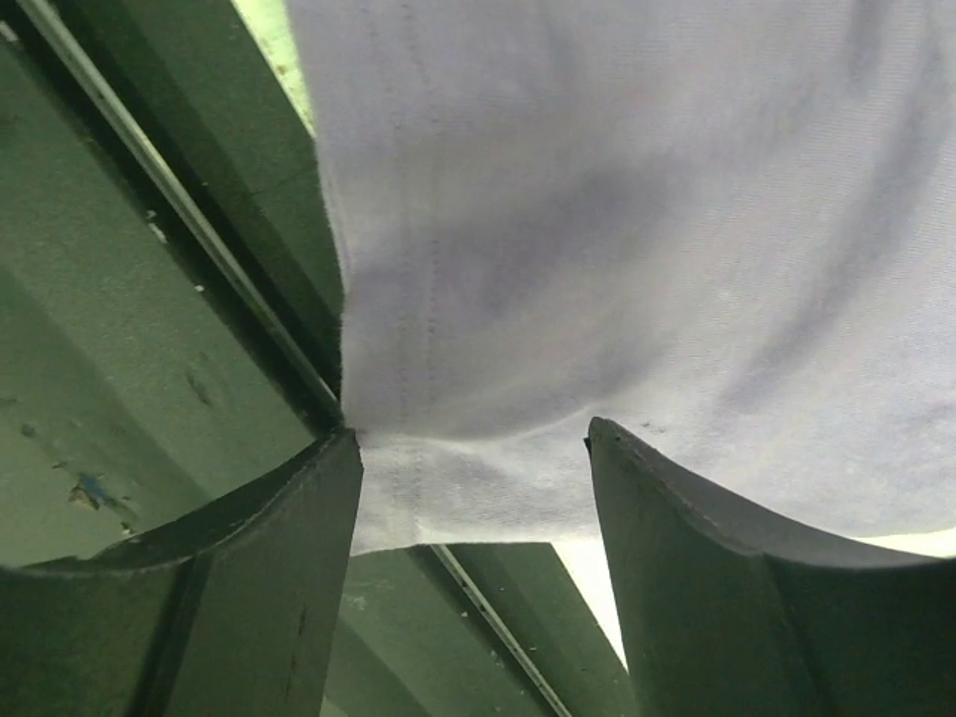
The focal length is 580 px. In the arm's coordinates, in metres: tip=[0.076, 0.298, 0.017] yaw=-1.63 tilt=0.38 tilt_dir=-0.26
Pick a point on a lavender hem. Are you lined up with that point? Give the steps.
Lavender hem: at (493, 478)
Spot straight below the gripper: (473, 425)
Offset right in the image ≈ 0.005 m
Offset up in the image ≈ -0.022 m
Image right, in the arm's axes = (cos(yaw), sin(yaw)) = (cos(-1.63), sin(-1.63)) = (-0.059, -0.998)
Image up, in the arm's axes = (-sin(yaw), cos(yaw)) = (0.998, -0.059)
Move = offset right × image right + offset up × image up = 0.005 × (-0.059, -0.998) + (-0.022) × (0.998, -0.059) = (-0.022, -0.004) m
Goal = tip + move = (0.076, 0.298) + (-0.022, -0.004) = (0.054, 0.294) m
Distance to move = √((-0.022)² + (-0.004)²) = 0.022 m
Lined up (within 0.02 m)? 0.022 ≥ 0.02, so no
